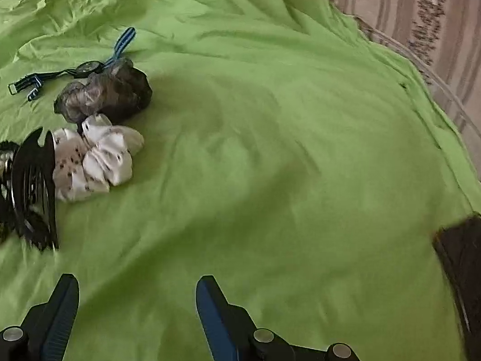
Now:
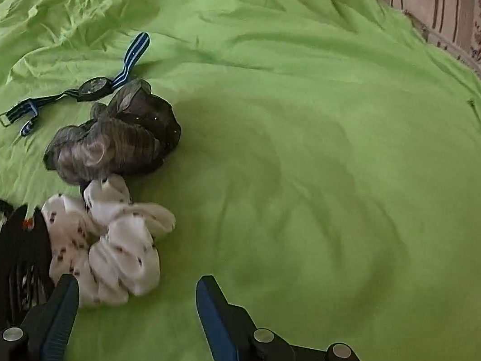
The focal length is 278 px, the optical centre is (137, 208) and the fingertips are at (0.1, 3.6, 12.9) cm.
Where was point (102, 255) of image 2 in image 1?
[93, 156]
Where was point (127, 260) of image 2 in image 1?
[110, 158]
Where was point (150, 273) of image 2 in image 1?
[125, 165]
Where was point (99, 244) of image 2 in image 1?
[91, 151]
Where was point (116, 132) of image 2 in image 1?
[108, 82]
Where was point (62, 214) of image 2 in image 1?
[64, 140]
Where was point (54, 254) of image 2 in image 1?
[57, 164]
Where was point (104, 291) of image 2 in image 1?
[92, 182]
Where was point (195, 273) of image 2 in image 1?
[155, 173]
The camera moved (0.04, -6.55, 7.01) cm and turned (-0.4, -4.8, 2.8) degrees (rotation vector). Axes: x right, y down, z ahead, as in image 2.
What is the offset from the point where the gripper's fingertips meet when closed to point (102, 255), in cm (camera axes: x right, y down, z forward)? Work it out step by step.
In image 1: (93, 156)
Lens distortion: small
Corrected for the turn = (93, 156) rotated by (0.4, 4.8, -2.8) degrees = (114, 156)
Parallax in y = 156 - 255 = -99 px
Pixels from centre = 156 - 208 = -52 px
Depth = (focal length × move down - pixels from centre × move ahead) / parallax = (278 × (-6.55) - (-52) × 7.01) / (-99) = (-1820.9 - (-364.52)) / (-99) = -1456.38 / (-99) = 14.7 cm
Right of the camera = (x - centre x) × depth / focal length = (102 - 137) × 14.7 / 278 = -1.9 cm
Down from the camera = (y - centre y) × depth / focal length = (255 - 208) × 14.7 / 278 = 2.5 cm
From the fingertips = (right, down, depth) - fingertips = (-1.9, 2.5, 14.7) - (0.1, 3.6, 12.9) = (-2.0, -1.1, 1.8) cm
If I closed now, would that point be between the fingertips? no
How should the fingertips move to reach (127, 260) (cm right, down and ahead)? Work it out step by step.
In image 1: (110, 158)
Lens distortion: small
Corrected for the turn = (110, 158) rotated by (0.4, 4.8, -2.8) degrees = (131, 157)
Parallax in y = 157 - 260 = -103 px
Pixels from centre = 157 - 208 = -51 px
Depth = (focal length × move down - pixels from centre × move ahead) / parallax = (278 × (-6.55) - (-51) × 7.01) / (-103) = (-1820.9 - (-357.51)) / (-103) = -1463.39 / (-103) = 14.2 cm
Right of the camera = (x - centre x) × depth / focal length = (127 - 137) × 14.2 / 278 = -0.5 cm
Down from the camera = (y - centre y) × depth / focal length = (260 - 208) × 14.2 / 278 = 2.7 cm
From the fingertips = (right, down, depth) - fingertips = (-0.5, 2.7, 14.2) - (0.1, 3.6, 12.9) = (-0.6, -0.9, 1.3) cm
If I closed now, would that point be between the fingertips? maybe
